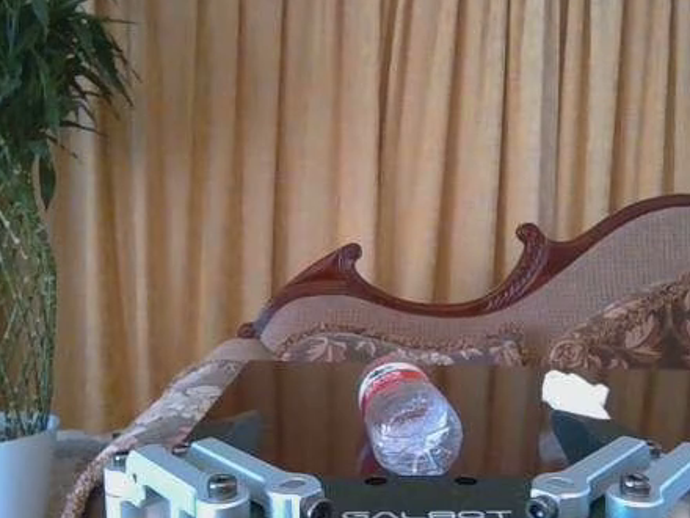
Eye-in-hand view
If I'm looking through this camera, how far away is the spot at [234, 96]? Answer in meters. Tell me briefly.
About 2.45 metres from the camera.
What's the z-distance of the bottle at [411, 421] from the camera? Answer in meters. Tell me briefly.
About 0.43 metres from the camera.
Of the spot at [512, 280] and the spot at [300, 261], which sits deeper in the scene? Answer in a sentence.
The spot at [300, 261] is further.
